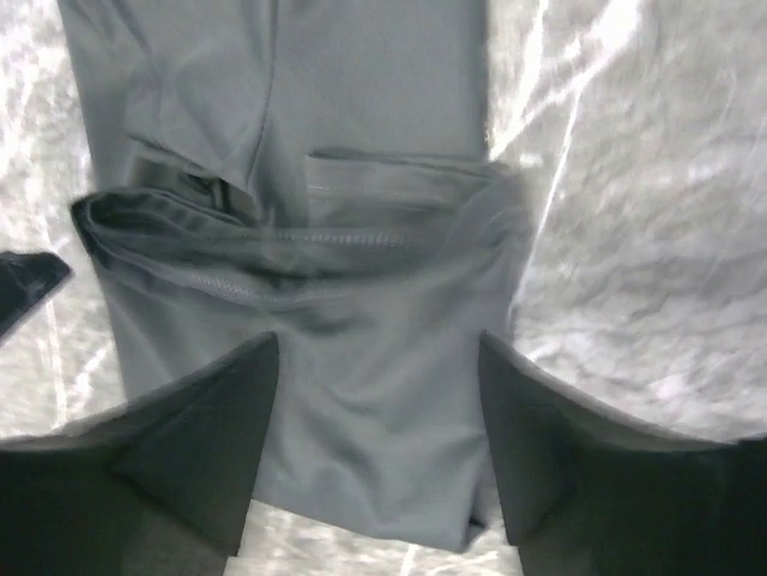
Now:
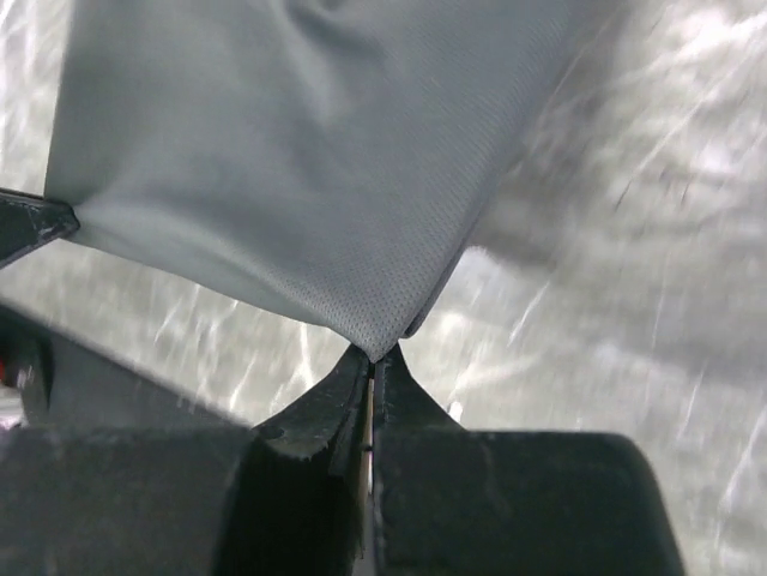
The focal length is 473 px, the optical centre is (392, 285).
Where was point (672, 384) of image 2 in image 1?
out of view
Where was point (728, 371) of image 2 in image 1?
out of view
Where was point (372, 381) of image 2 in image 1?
on the gripper
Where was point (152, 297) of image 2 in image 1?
out of view
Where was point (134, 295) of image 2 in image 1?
out of view
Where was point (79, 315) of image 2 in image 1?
out of view
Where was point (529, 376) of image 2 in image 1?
out of view
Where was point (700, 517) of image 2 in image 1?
out of view
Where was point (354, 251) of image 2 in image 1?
out of view
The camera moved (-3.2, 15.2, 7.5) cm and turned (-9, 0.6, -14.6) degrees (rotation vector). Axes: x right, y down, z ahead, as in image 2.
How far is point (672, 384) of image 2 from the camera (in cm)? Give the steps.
Same point in image 1: out of view, so can't triangulate
Depth ~ 18.4 cm
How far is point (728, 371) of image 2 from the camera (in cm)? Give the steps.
Same point in image 1: out of view, so can't triangulate
Depth ~ 17.4 cm
